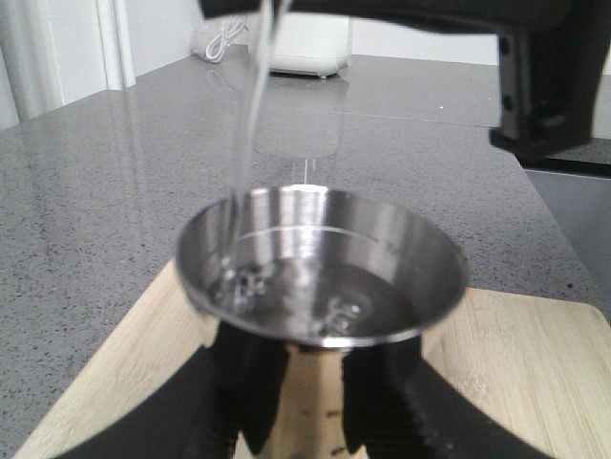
distance between the surface at 367,173 and the surface at 101,162	28.7 centimeters
the surface at 286,245 depth (from camera)	10.0 centimeters
the surface at 65,183–the surface at 291,402 distance	45.2 centimeters
